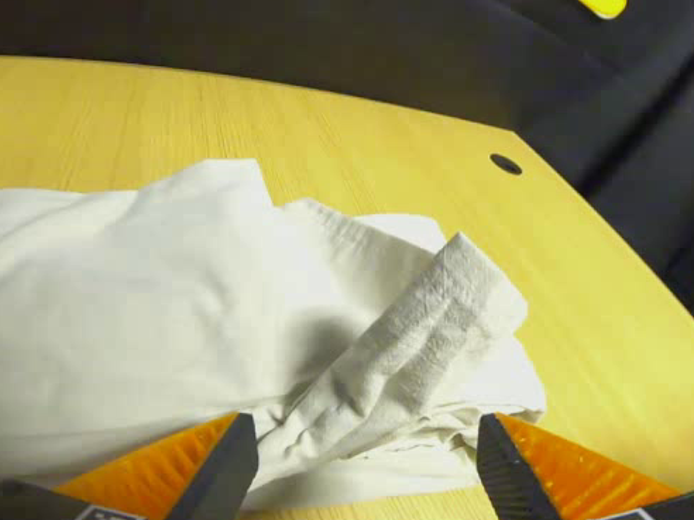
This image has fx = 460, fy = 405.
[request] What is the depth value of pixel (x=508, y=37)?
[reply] 0.483 meters
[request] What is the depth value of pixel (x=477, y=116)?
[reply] 0.625 meters
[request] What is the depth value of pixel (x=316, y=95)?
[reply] 0.514 meters
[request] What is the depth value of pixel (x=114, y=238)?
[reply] 0.263 meters
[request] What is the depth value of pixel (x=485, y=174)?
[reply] 0.531 meters
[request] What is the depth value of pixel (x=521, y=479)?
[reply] 0.104 meters
